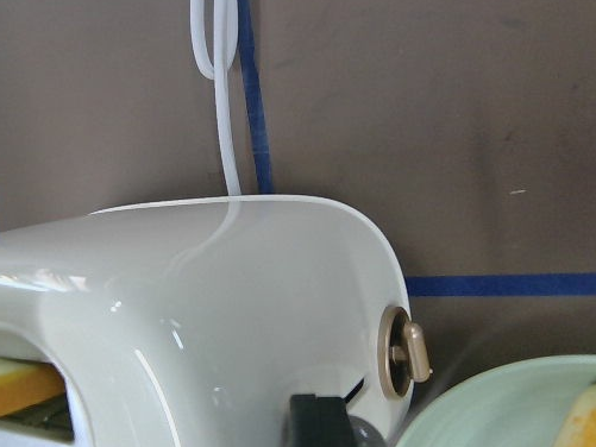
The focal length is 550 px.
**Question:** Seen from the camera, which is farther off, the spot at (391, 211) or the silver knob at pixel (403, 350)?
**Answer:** spot at (391, 211)

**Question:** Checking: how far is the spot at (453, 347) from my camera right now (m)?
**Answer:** 0.271

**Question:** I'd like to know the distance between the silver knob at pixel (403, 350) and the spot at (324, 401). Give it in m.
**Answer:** 0.088

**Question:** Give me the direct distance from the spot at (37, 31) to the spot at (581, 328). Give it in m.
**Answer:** 0.365

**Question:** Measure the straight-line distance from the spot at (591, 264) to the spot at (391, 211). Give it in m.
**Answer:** 0.089

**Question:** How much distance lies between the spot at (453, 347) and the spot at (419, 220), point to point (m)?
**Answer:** 0.064

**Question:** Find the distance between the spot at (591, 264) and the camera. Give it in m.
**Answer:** 0.239

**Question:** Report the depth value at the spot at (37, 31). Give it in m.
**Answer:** 0.364

